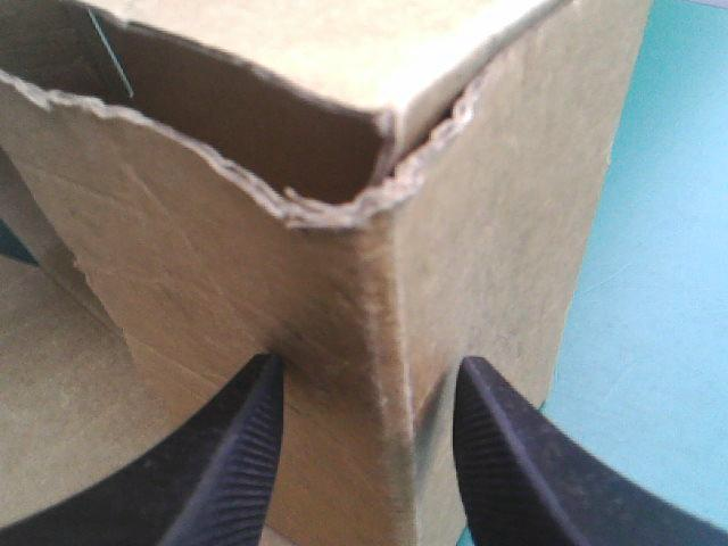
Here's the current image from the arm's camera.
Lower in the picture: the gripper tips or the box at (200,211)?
the gripper tips
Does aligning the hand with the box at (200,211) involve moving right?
no
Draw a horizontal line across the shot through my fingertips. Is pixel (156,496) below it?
yes
